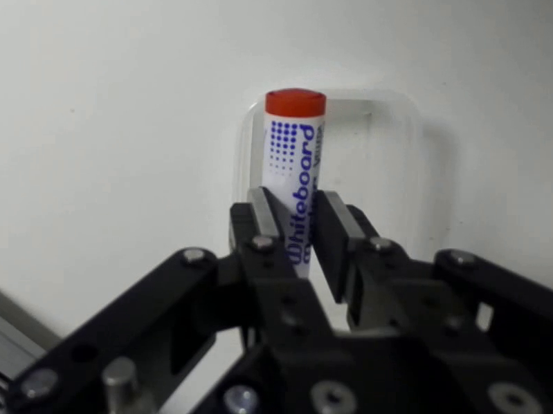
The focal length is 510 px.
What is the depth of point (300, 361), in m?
0.084
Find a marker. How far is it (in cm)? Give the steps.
Position in the image: (295, 105)
Edges: (262, 179), (316, 184)
Size in pixels = √((316 − 262)² + (184 − 179)²) = 54 px
True size ≈ 1.8 cm
Distance = focal length × true size / size in pixels = 510 × 1.8 / 54 = 17.0 cm
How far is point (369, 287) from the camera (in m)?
0.120
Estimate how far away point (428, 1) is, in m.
0.320
